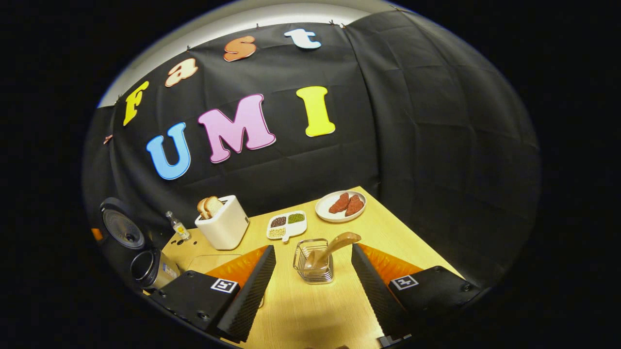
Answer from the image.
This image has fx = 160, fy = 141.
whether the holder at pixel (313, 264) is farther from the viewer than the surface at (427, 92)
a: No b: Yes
a
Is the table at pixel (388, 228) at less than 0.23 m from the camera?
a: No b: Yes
a
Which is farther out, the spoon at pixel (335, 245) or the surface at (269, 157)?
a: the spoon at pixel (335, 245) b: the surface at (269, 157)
b
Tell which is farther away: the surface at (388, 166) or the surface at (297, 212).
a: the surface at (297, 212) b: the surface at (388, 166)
b
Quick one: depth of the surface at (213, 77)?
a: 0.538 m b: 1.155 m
a
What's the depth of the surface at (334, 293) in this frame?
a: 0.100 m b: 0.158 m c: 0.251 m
c
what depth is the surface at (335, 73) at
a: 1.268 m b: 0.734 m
b
